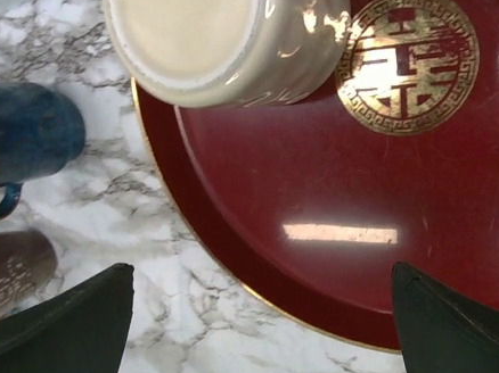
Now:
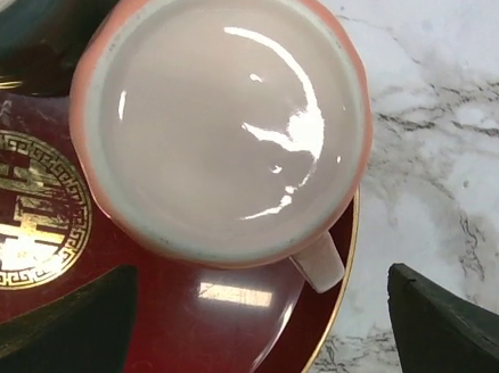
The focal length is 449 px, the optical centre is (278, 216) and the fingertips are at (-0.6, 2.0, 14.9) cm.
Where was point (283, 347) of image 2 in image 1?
out of view
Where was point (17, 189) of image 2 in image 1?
[409, 40]
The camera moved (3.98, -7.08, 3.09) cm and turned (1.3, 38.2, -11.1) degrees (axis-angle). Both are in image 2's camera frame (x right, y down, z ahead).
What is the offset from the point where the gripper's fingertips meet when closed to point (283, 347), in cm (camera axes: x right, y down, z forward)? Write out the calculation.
Match in image 1: out of view, so can't triangulate
Depth: about 22.6 cm
Right of the camera = (x - centre x) * depth / focal length = (283 - 278) * 22.6 / 449 = 0.3 cm
Down from the camera = (y - centre y) * depth / focal length = (347 - 216) * 22.6 / 449 = 6.6 cm
From the fingertips = (right, down, depth) - fingertips = (0.3, 6.6, 22.6) - (-0.6, 2.0, 14.9) = (0.9, 4.6, 7.7) cm
Between the fingers? no
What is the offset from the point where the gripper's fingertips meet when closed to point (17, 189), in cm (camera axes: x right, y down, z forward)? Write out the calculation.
Match in image 1: (409, 40)
Lens distortion: small
With the camera's turn undone = (409, 40) rotated by (-1.3, -38.2, 11.1) degrees = (132, 49)
Disparity in y = 49 - 189 = -140 px
Pixels from centre = 49 - 216 = -167 px
Depth = (focal length * move down - pixels from centre * move ahead) / disparity = (449 * (-7.08) - (-167) * 3.09) / (-140) = (-3178.92 - (-516.03)) / (-140) = -2662.89 / (-140) = 19.0 cm
Right of the camera: about -11.2 cm
Down from the camera: about -1.2 cm
From the fingertips = (right, down, depth) - fingertips = (-11.2, -1.2, 19.0) - (-0.6, 2.0, 14.9) = (-10.6, -3.2, 4.1) cm
Between the fingers? no
